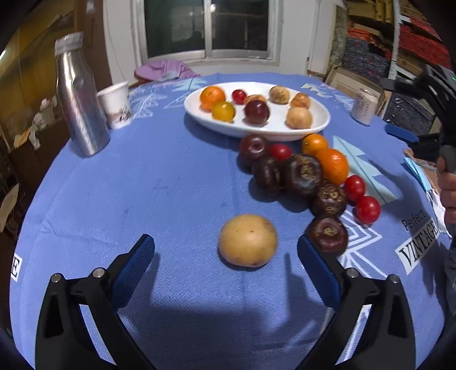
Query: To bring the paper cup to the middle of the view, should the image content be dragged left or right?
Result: right
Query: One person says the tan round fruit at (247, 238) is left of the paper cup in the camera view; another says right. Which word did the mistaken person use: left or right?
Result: left
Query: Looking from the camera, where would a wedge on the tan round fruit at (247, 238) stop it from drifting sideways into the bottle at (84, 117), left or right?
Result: left
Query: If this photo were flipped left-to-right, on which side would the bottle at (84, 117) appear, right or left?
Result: right
